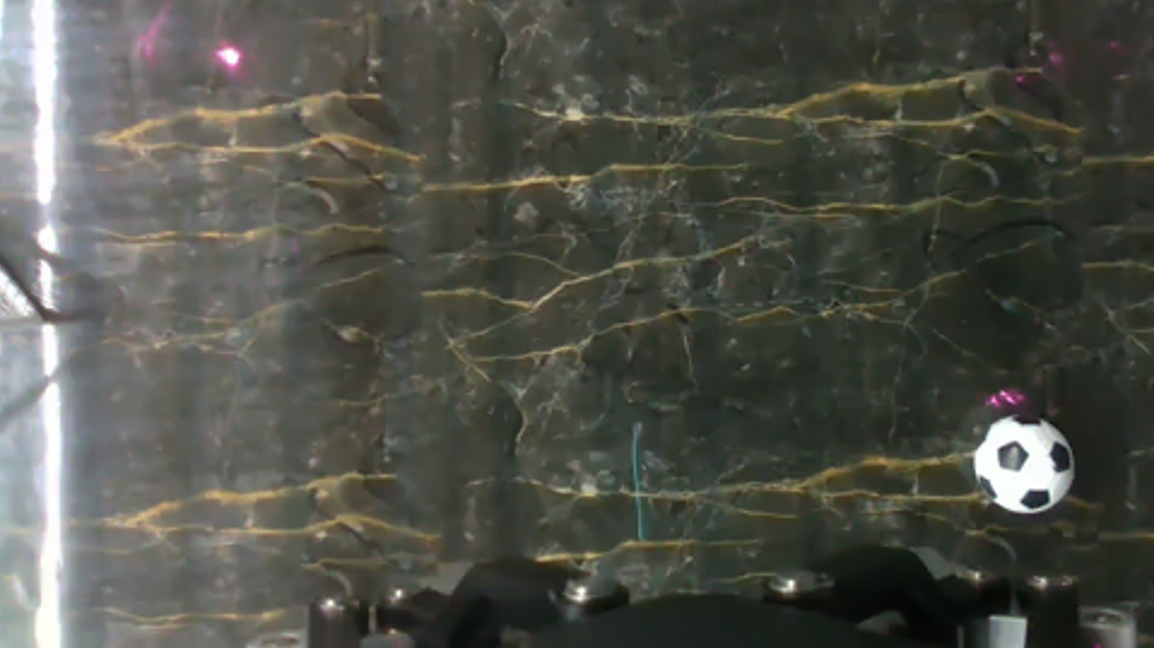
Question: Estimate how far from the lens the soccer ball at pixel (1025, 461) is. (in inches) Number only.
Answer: 15.6

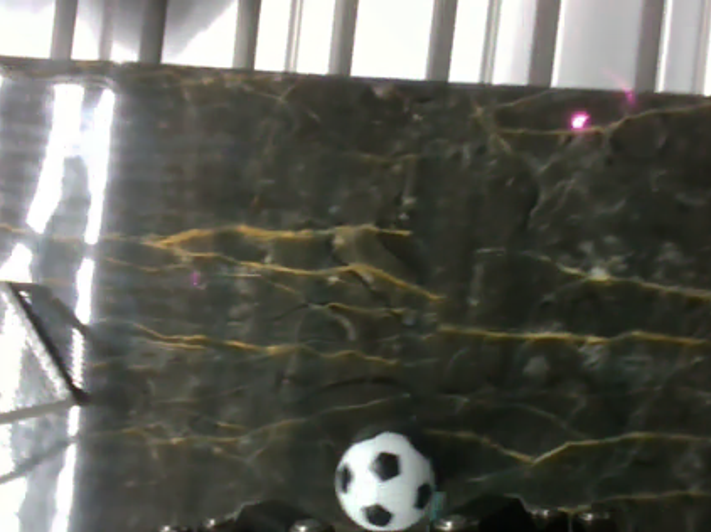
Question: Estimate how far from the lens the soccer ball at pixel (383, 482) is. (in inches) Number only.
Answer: 10.5

